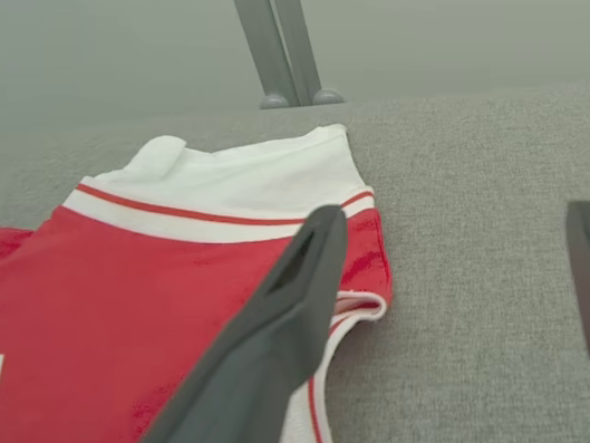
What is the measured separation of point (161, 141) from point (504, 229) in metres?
0.201

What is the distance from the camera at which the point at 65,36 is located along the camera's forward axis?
0.749m

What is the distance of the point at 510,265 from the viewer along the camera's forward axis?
0.221m

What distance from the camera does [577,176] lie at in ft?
0.835

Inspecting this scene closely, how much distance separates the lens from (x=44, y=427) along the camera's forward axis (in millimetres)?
214

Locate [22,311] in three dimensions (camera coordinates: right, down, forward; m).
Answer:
(-0.107, 0.036, 0.260)

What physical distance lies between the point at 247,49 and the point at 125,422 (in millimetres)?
564

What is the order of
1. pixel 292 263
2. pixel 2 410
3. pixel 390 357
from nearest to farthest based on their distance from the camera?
pixel 292 263 < pixel 390 357 < pixel 2 410

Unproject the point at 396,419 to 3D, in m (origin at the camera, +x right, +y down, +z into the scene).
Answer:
(0.034, 0.066, 0.186)

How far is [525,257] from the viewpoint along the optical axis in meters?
0.222

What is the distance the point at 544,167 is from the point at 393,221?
0.285 feet

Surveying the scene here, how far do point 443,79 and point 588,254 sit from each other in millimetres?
610

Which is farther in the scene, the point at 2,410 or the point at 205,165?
the point at 205,165

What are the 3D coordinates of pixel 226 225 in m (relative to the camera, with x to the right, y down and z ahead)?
(-0.029, 0.002, 0.269)

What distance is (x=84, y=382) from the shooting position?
223 millimetres

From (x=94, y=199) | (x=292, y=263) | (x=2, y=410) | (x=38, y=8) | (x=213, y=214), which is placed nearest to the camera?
(x=292, y=263)

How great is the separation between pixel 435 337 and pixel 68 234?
0.178m

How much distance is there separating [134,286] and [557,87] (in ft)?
0.947

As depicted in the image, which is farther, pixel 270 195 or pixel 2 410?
pixel 270 195

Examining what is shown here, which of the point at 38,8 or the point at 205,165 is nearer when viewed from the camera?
the point at 205,165

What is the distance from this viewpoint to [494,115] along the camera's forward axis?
0.331 m

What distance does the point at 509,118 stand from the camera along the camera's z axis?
324 millimetres

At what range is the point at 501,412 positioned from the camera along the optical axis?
6.94 inches
